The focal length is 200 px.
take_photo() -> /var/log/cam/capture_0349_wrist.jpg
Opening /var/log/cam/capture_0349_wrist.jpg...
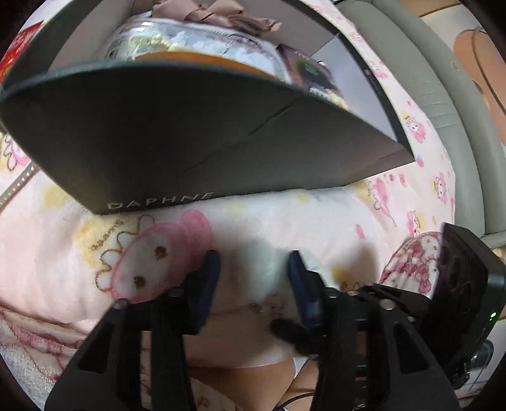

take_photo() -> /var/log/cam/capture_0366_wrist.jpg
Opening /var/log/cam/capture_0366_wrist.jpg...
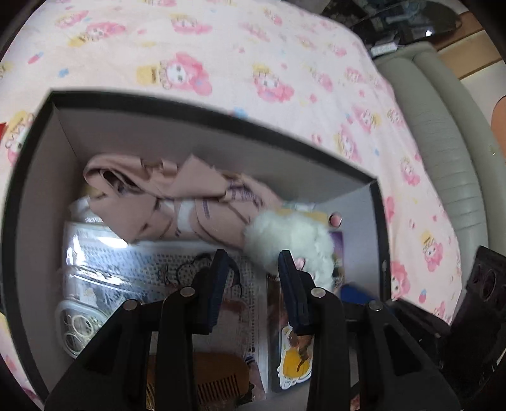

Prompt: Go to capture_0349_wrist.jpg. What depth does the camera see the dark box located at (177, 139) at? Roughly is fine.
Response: 59 millimeters

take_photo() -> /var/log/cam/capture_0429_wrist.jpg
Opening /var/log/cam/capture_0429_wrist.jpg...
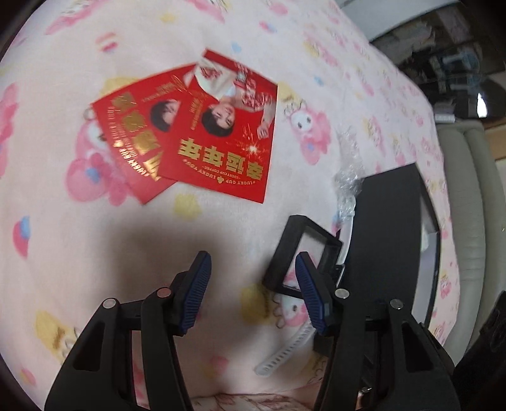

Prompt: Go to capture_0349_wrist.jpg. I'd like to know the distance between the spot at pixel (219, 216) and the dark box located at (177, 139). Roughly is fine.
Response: 81 millimeters

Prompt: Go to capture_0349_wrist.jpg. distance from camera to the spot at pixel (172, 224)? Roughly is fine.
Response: 117 millimeters

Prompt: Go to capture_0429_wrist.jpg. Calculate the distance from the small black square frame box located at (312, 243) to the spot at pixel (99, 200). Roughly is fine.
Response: 186 millimeters

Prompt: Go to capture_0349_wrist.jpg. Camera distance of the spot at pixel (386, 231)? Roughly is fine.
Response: 236 millimeters

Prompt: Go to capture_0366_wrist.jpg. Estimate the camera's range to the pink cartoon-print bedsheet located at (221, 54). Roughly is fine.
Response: 245 millimeters

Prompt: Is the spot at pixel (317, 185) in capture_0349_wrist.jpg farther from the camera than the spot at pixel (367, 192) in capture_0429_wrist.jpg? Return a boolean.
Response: false

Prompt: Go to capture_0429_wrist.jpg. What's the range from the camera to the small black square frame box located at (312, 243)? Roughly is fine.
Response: 186 millimeters

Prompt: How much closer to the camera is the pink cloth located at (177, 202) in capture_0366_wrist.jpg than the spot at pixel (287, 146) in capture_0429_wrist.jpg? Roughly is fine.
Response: 48 millimeters

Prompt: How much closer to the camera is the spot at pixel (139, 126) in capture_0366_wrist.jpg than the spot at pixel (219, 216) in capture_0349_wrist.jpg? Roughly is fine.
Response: 38 millimeters

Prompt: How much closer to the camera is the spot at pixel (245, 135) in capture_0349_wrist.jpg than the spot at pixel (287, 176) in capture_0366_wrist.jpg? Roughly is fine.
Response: 102 millimeters

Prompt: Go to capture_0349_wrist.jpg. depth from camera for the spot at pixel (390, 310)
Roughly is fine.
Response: 64 millimeters

